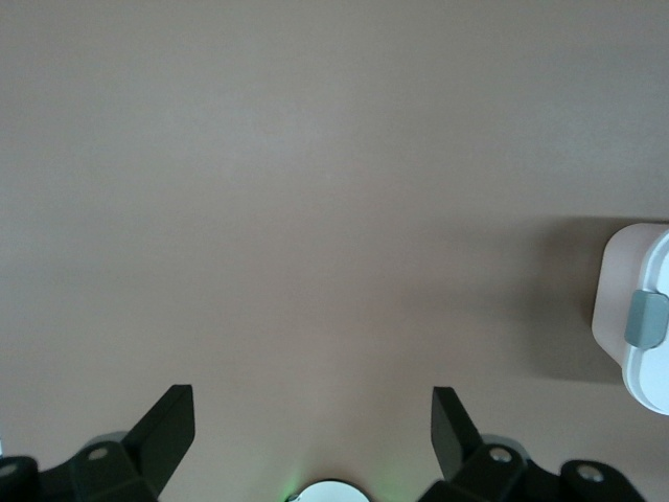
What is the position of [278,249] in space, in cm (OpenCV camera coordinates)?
(-9.3, -1.0, 64.0)

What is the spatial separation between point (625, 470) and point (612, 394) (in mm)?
137

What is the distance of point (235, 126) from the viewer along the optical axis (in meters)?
0.608

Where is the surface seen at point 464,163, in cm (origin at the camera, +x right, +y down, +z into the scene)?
(18.4, -13.3, 58.7)

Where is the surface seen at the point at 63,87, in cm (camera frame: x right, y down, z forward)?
(-42.5, -26.0, 62.1)

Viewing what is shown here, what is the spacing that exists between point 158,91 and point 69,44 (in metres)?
0.151

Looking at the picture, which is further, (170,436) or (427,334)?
(427,334)

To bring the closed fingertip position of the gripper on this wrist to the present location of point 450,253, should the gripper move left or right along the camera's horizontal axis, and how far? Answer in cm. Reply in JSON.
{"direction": "right", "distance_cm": 18.1}

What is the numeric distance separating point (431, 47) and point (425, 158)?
15.1 centimetres

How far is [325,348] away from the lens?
66.6cm

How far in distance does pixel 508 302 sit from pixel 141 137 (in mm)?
623

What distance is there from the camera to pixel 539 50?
21.56 inches

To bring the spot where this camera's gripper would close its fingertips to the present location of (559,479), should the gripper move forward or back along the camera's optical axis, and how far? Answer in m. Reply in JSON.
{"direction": "back", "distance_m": 0.066}

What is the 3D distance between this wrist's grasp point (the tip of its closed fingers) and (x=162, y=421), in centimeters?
6.0

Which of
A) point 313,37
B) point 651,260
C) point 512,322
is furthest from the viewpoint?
point 512,322

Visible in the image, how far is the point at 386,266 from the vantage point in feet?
2.063

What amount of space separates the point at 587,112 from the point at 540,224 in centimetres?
16.4

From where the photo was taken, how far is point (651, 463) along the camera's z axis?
0.651 metres

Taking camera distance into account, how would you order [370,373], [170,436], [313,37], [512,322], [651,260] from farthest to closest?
[370,373] > [512,322] > [313,37] > [651,260] > [170,436]

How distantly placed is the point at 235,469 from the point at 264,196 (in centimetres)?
49.6

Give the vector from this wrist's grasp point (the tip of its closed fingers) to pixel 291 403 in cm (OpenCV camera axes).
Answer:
(-7.0, 19.1, 52.8)

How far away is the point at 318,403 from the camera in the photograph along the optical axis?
68.8 cm

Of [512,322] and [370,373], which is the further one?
[370,373]

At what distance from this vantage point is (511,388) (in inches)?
25.56

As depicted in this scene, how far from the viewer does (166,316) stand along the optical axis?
0.683 meters

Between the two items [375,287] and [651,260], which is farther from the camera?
[375,287]

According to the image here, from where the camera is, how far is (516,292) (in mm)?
617
